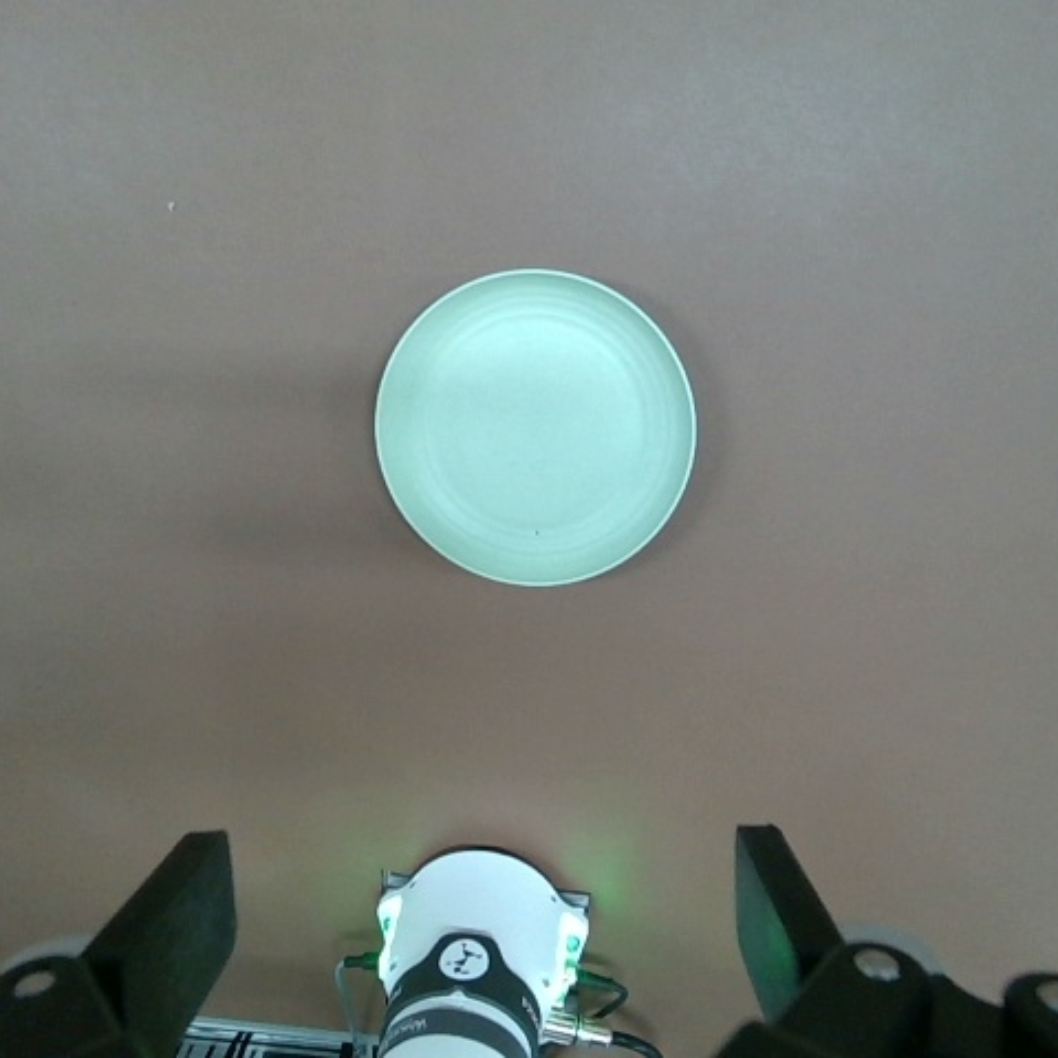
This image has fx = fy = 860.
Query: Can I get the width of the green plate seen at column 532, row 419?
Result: Approximately 22.5 cm.
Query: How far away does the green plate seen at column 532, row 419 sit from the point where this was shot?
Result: It's about 61.2 cm away.
